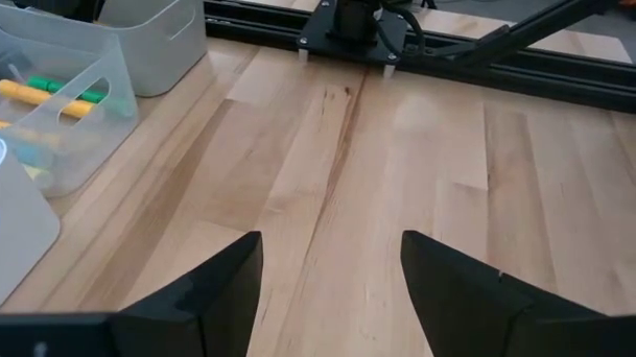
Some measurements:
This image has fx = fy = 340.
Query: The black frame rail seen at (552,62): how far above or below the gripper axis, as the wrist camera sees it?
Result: up by 6.3 cm
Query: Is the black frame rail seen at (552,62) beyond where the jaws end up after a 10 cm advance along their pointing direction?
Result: yes
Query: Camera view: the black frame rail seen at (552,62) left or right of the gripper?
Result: right
